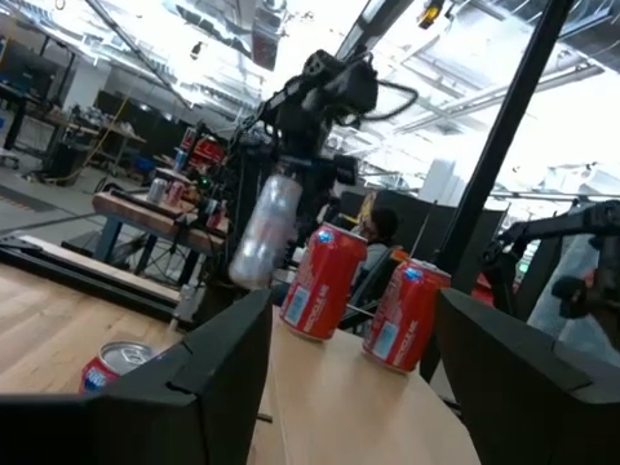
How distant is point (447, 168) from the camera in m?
4.981

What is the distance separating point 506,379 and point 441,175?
5196 millimetres

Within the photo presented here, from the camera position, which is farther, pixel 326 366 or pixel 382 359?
pixel 382 359

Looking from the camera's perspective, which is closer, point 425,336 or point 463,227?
point 425,336

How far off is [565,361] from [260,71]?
5.735 m

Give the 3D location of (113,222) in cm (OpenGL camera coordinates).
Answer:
(-81.3, 4.0, -174.3)

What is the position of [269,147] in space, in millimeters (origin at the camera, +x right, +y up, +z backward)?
(-60, 125, -622)

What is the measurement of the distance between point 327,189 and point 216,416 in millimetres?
559

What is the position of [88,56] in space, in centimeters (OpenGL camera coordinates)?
(-276.8, 220.5, -527.0)

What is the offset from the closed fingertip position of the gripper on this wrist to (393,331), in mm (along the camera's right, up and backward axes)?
(80, -89, -351)

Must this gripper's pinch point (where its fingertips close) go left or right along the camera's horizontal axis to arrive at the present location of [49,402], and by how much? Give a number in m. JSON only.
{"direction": "left", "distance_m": 0.035}

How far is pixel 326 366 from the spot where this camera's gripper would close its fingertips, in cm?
30.3

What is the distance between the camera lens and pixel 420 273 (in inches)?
18.07

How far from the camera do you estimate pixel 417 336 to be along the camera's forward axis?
1.519ft

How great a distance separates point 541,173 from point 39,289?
5188mm

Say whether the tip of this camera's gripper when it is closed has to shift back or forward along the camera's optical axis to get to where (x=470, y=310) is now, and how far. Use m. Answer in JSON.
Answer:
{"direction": "back", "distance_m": 0.021}

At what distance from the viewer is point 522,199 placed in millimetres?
4766

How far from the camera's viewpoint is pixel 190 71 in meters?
5.342

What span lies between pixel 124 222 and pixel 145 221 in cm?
10.2

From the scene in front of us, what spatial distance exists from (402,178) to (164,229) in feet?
12.693

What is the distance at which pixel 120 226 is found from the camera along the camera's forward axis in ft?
5.827

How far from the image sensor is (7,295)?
0.593 meters

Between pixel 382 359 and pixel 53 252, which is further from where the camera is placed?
pixel 53 252

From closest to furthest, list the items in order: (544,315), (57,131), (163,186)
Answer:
(163,186) < (544,315) < (57,131)

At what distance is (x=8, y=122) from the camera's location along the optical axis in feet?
16.836

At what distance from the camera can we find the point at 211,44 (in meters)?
5.311

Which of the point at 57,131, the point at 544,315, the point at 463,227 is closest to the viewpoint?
the point at 463,227
